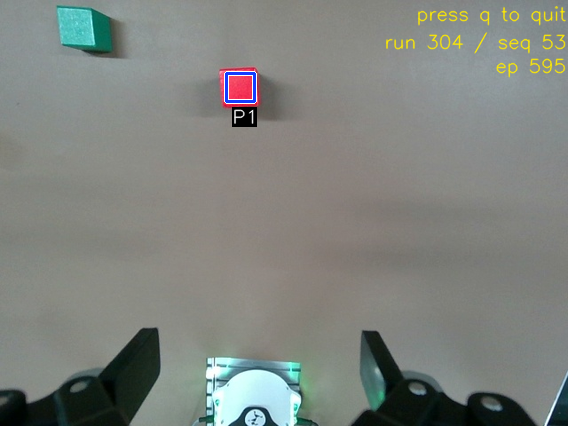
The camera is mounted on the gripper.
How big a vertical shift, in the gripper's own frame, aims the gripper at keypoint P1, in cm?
Keypoint P1 is 20.1 centimetres up.
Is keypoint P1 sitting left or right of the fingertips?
Should be left.
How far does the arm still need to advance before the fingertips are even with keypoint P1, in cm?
Roughly 34.6 centimetres ahead of the tips.
